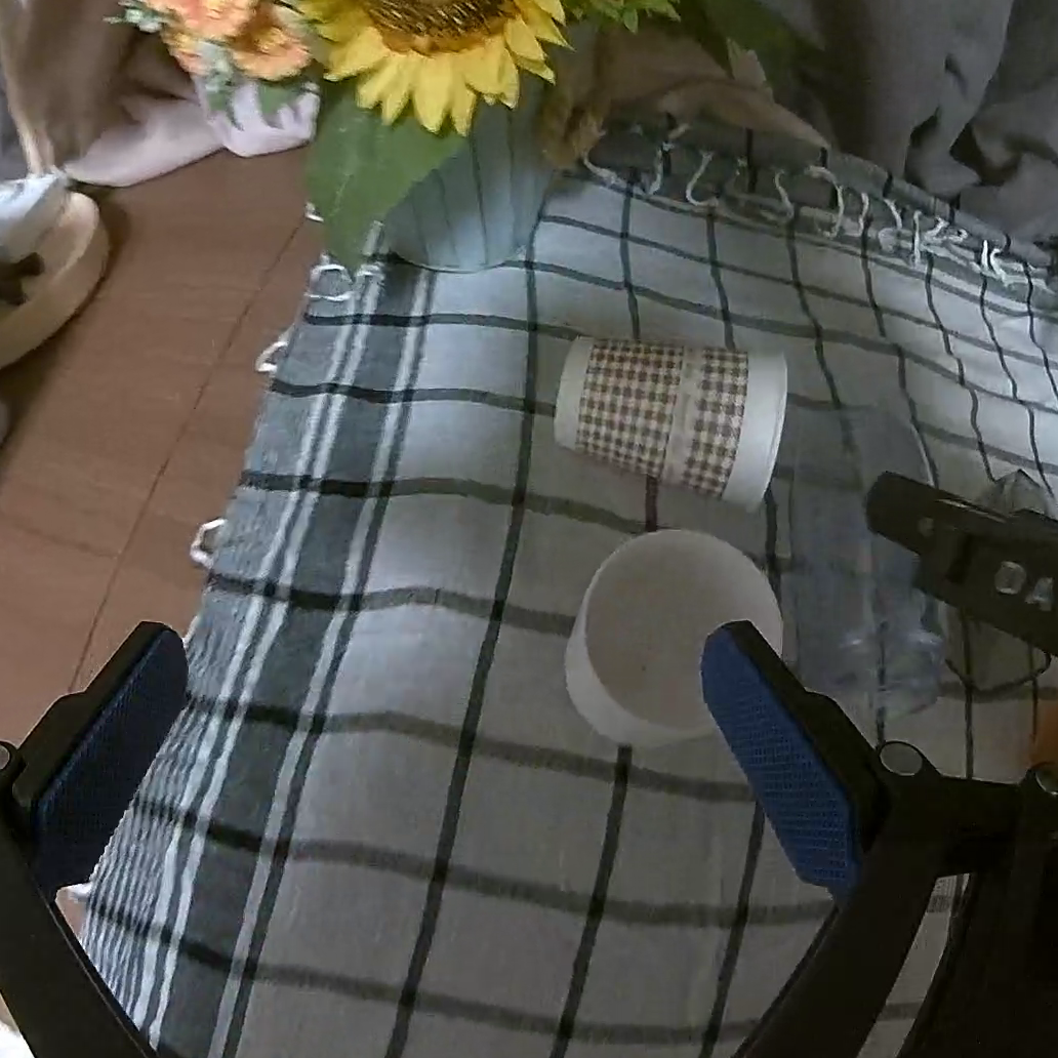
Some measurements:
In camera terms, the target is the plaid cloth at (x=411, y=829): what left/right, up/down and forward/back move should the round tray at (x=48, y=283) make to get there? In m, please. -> 0.245 m right, 0.247 m down, 0.139 m back
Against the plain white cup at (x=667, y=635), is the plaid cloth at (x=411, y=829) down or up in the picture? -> down
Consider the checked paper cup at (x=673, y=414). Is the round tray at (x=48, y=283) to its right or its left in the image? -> left
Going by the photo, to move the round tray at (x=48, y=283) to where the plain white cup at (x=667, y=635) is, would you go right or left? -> right
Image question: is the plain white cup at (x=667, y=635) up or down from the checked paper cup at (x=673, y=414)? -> down
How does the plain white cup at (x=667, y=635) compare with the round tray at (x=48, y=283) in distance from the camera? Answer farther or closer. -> closer
